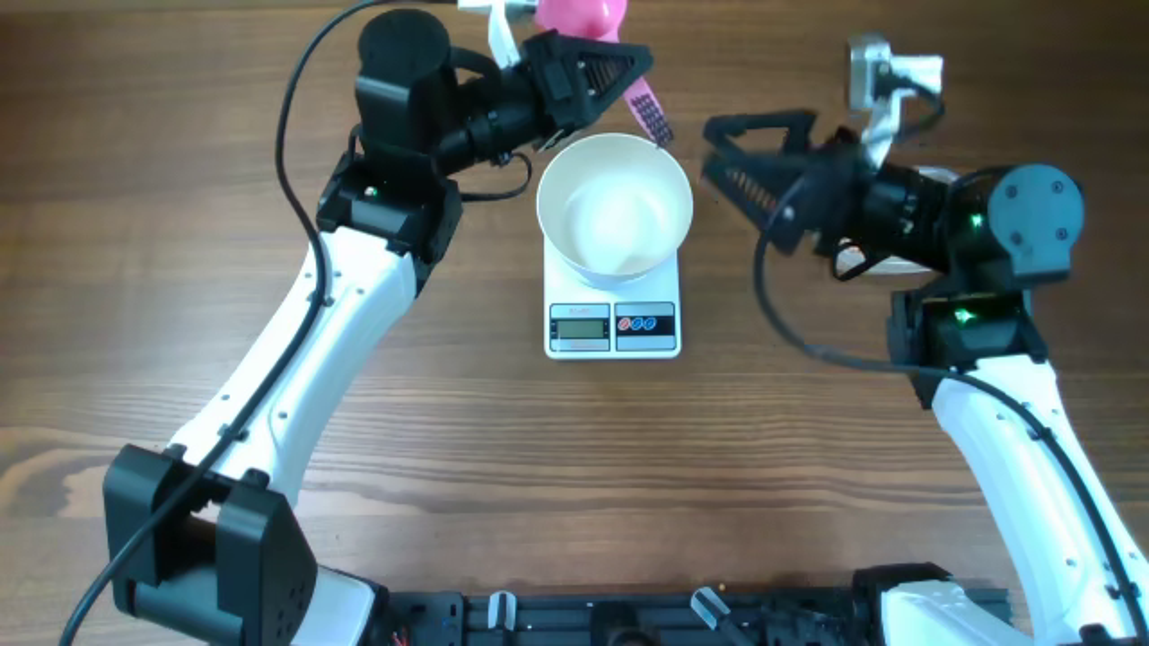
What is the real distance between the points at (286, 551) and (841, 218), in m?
0.384
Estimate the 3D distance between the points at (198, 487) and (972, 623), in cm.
52.1
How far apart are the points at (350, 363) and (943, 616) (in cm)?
46.3
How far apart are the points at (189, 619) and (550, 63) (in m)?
0.408
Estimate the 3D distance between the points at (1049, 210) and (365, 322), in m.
0.405
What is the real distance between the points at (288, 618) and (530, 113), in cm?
36.2
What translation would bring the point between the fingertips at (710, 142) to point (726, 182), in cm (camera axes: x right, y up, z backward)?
0.3, -3.5, 4.4
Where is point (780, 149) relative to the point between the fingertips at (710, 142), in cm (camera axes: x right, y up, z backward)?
3.3, -1.8, 6.2
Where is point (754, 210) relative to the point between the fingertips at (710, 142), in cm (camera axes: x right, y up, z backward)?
2.1, -5.3, 4.6
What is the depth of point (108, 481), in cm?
40.8
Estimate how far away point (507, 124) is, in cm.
58.1
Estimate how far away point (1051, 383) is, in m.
0.505
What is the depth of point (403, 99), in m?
0.488
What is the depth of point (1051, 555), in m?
0.441
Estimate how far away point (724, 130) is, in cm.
60.7
